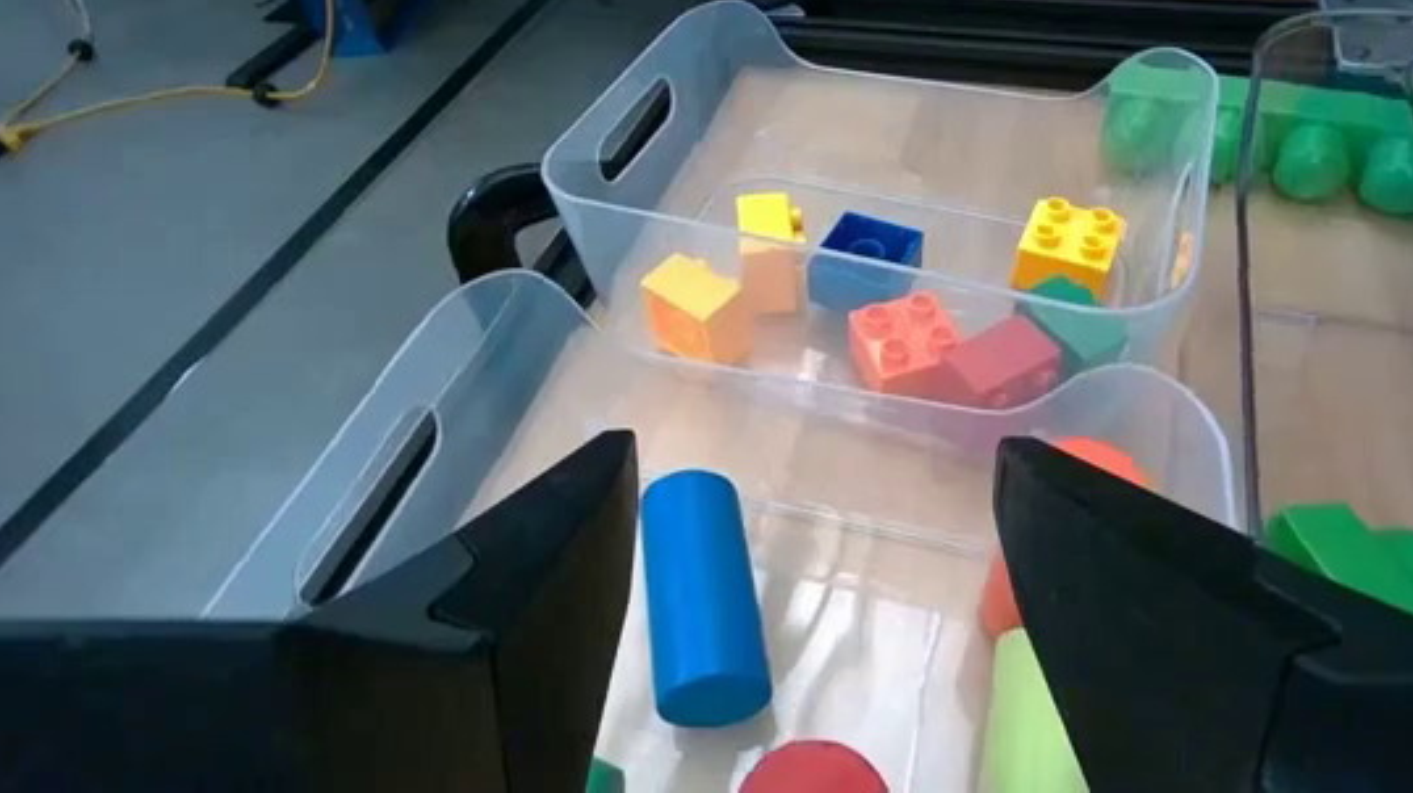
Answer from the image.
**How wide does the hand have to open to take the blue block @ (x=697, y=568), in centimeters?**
2.8 centimeters

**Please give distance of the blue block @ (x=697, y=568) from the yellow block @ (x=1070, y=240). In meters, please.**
0.186 meters

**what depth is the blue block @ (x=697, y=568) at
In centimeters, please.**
22.5 centimeters

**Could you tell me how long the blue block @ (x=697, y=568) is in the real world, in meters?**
0.067 meters

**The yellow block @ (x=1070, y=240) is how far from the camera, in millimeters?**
310 millimeters

